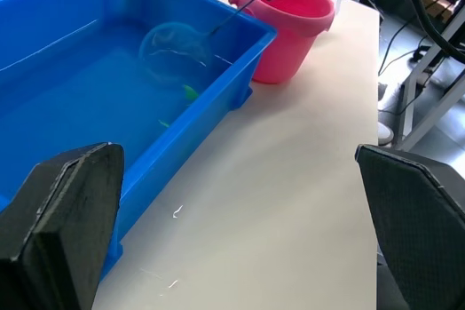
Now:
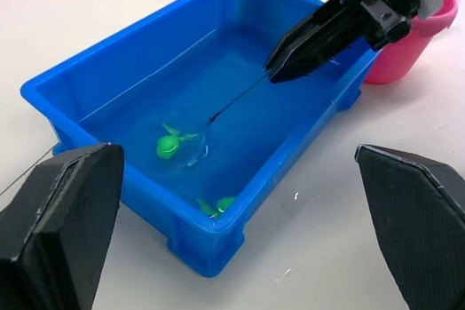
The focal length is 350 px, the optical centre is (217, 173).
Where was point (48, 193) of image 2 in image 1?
on the gripper
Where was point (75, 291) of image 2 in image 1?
on the gripper
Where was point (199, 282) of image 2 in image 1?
hidden
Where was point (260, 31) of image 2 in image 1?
[147, 24]
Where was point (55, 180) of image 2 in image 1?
on the gripper
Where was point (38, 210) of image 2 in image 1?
on the gripper
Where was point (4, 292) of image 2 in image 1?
on the gripper
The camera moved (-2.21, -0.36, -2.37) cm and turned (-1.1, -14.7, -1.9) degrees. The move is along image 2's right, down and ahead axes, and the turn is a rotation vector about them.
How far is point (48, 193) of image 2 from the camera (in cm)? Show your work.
Same point in image 1: it moves with the camera, so can't triangulate
Depth by eye ≈ 6.3 cm
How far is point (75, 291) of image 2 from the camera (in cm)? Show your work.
Same point in image 1: it moves with the camera, so can't triangulate
Depth by eye ≈ 6.5 cm
